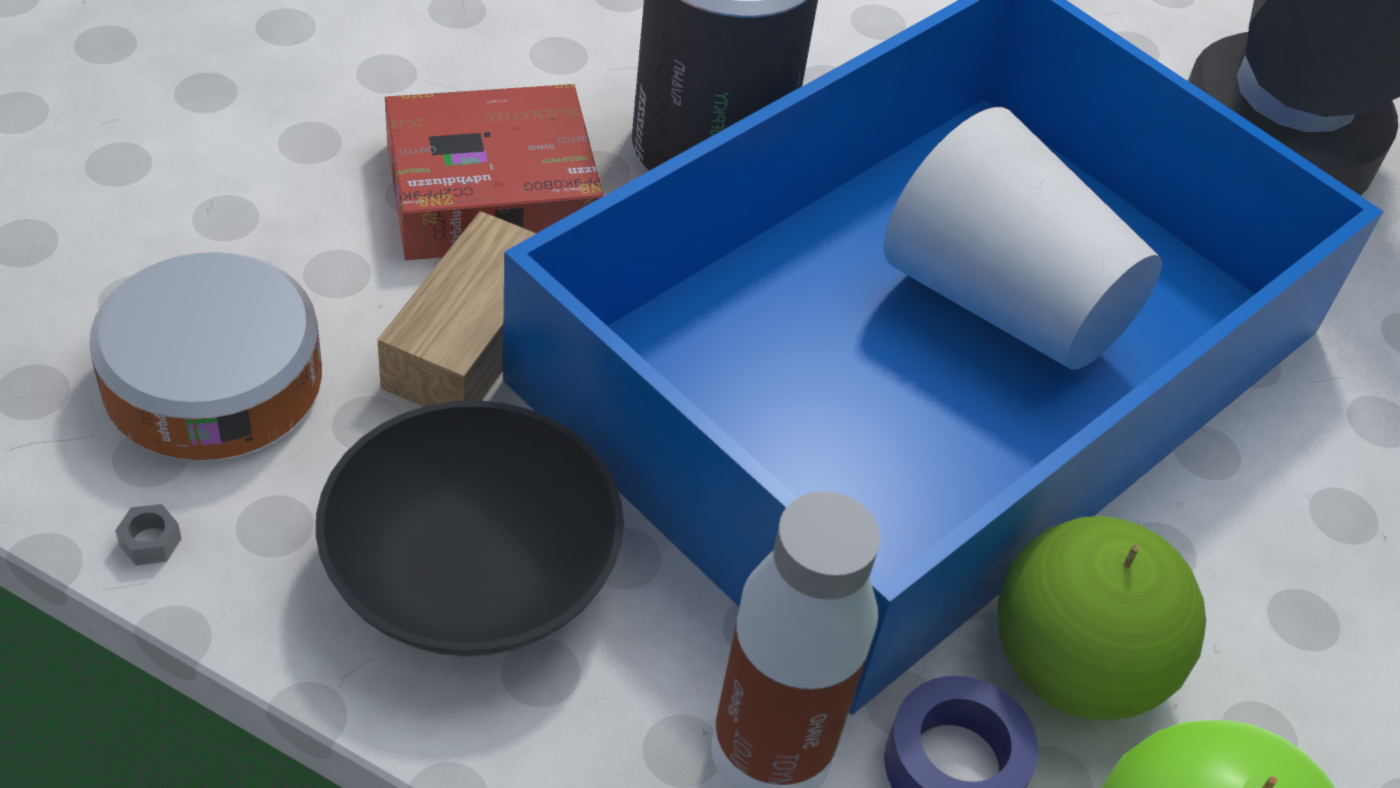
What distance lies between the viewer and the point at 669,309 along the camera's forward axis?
28.98 inches

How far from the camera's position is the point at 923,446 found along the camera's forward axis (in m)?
0.701

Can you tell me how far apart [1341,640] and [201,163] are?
0.518 m

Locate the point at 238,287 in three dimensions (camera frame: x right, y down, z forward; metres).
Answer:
(-0.181, -0.042, 0.678)

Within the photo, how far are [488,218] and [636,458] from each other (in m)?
0.137

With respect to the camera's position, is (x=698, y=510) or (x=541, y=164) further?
(x=541, y=164)

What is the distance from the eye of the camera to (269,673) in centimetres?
61.0

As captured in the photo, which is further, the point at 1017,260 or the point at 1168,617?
the point at 1017,260

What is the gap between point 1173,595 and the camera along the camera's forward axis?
0.592 metres

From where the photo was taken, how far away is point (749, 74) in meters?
0.728

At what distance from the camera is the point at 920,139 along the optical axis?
0.822 m

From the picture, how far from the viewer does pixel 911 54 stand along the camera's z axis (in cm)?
76.4

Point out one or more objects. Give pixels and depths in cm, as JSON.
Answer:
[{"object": "box", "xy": [486, 161], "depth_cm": 74.5}, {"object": "block", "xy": [453, 321], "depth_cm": 68.4}]

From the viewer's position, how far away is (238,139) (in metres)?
0.781

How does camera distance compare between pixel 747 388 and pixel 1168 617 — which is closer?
pixel 1168 617

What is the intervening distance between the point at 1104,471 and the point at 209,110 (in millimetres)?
431

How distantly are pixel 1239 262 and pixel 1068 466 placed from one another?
21.1cm

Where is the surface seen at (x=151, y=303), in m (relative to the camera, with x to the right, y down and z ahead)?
(-0.212, -0.035, 0.668)
